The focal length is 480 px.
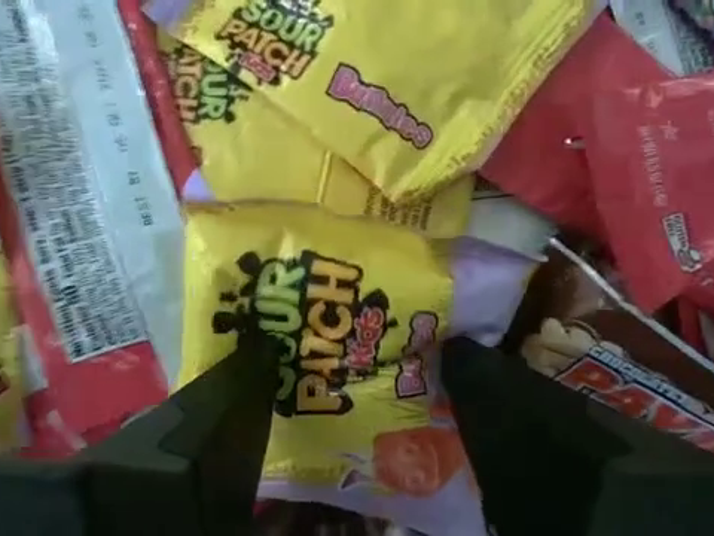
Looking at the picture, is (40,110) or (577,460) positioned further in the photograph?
(40,110)

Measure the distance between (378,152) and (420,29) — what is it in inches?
0.98

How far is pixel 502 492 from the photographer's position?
0.269 feet

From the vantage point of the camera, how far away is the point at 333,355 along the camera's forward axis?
0.101m

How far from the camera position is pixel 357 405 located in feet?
0.343

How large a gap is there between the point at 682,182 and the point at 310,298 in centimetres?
8.6

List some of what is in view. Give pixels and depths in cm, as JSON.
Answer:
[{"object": "yellow packet", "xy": [333, 343], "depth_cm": 10.0}]

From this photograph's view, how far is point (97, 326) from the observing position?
107 mm

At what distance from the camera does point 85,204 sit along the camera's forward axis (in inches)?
4.14

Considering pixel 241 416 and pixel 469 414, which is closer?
pixel 241 416

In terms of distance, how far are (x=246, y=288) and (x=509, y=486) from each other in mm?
59

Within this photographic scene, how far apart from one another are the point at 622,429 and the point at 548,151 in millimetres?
67

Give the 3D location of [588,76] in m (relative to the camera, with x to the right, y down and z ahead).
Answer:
(0.051, -0.042, 0.112)

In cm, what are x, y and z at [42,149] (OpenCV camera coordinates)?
(-7.1, -2.7, 10.3)

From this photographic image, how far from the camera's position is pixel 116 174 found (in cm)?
10.4

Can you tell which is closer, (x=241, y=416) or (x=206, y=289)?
(x=241, y=416)

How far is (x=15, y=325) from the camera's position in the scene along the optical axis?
10.6 centimetres

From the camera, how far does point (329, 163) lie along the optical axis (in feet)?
0.346
